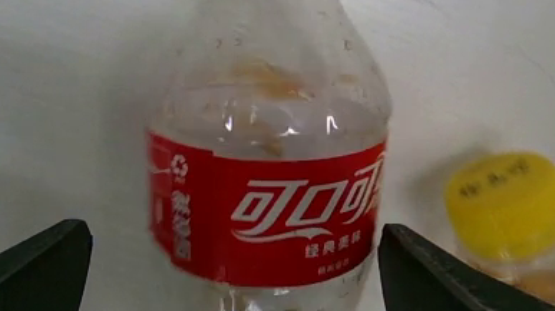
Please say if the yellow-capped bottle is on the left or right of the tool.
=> right
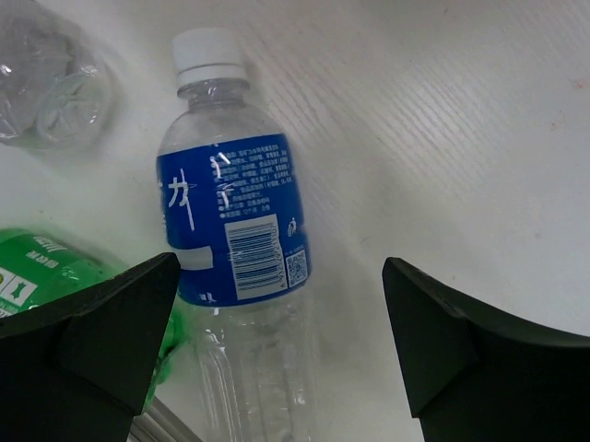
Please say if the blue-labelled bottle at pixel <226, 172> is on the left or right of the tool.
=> left
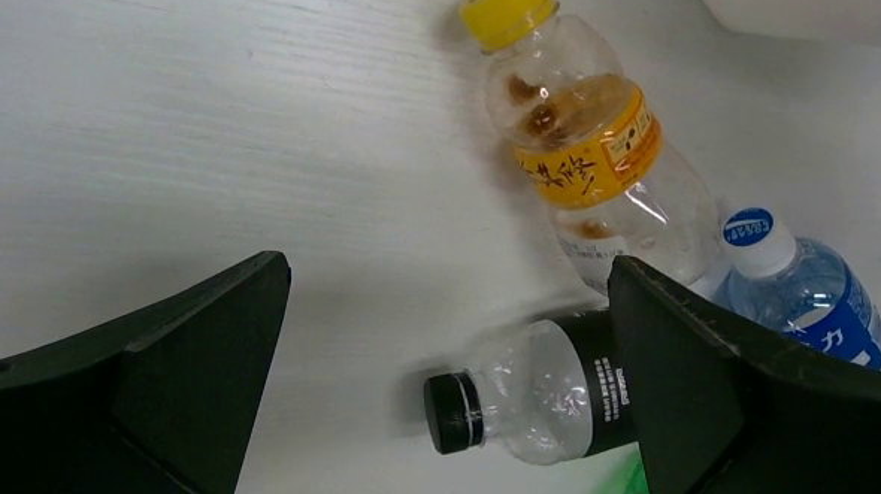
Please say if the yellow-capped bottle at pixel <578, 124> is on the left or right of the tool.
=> right
